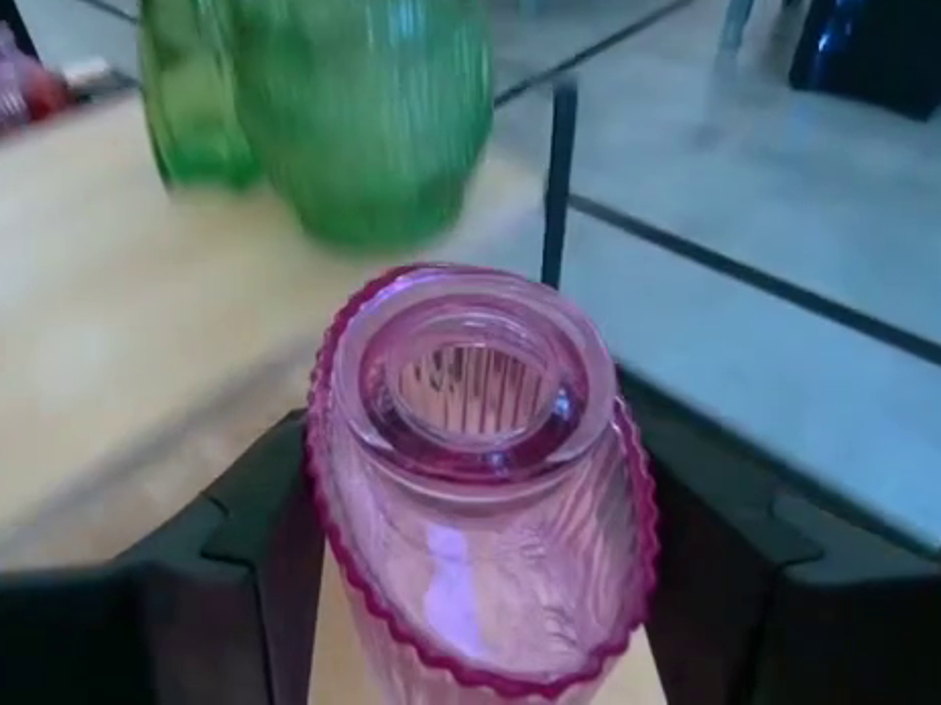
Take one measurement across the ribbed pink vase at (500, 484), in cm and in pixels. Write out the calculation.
Physical size ≈ 4.2 cm
Opposite edges: (314, 484), (651, 484)
Apparent size = 651 − 314 = 337 px
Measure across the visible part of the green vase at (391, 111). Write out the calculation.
Physical size ≈ 7.1 cm
Opposite edges: (238, 111), (490, 111)
Apparent size = 490 − 238 = 252 px
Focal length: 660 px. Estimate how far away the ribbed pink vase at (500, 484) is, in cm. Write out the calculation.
Depth = focal length × physical size / apparent size = 660 × 4.2 / 337 = 8.2 cm
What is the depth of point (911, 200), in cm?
182.2
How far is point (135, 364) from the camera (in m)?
0.175
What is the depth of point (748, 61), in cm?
257.8
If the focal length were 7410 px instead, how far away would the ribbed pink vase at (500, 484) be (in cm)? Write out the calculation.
Depth = focal length × physical size / apparent size = 7410 × 4.2 / 337 = 92.4 cm
